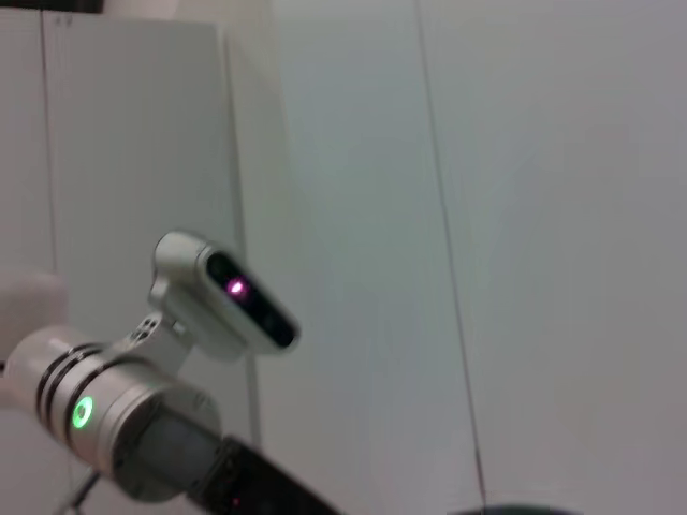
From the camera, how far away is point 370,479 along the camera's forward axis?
0.815 m

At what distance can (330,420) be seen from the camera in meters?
0.910

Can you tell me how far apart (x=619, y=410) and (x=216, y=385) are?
3.281 feet

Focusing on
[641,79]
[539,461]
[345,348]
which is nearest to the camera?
[641,79]

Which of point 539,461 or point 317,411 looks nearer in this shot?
point 539,461

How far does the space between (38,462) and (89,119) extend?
0.664 metres

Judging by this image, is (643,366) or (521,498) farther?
(521,498)

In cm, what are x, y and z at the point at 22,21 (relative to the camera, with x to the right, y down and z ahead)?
(-63.6, -46.0, 126.5)

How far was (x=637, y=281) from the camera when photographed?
445 millimetres

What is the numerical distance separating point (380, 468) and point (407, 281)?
247 millimetres

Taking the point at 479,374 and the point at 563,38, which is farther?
the point at 479,374

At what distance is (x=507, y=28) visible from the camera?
533 millimetres

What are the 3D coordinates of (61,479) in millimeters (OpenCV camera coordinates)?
(-546, 414, 1238)

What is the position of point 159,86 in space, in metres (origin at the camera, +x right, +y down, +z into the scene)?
(-0.393, -0.356, 1.341)

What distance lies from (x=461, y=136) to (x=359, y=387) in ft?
1.206

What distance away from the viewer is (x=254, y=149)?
3.672ft

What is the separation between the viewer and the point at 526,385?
550mm

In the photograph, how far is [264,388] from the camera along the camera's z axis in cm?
115.7

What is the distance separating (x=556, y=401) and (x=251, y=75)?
795mm

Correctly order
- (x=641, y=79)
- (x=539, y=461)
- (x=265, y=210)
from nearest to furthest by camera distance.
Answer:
1. (x=641, y=79)
2. (x=539, y=461)
3. (x=265, y=210)

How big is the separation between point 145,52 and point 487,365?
106.0cm

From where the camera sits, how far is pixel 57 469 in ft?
4.057

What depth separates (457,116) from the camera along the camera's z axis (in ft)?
1.967
